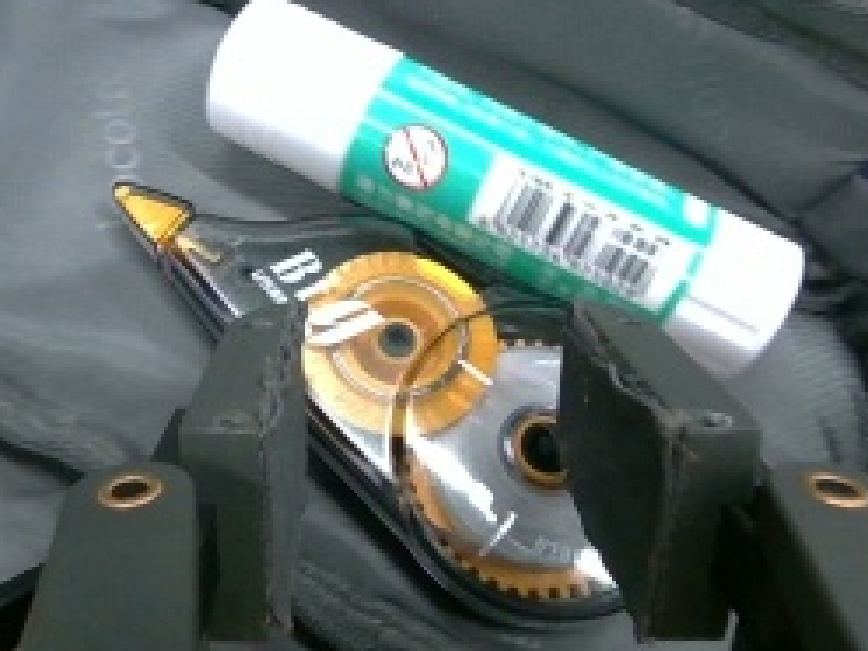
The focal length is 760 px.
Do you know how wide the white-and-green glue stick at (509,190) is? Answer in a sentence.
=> The breadth of the white-and-green glue stick at (509,190) is about 2.3 cm.
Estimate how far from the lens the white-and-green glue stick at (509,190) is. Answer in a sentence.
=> From the lens, the white-and-green glue stick at (509,190) is about 11.5 cm away.
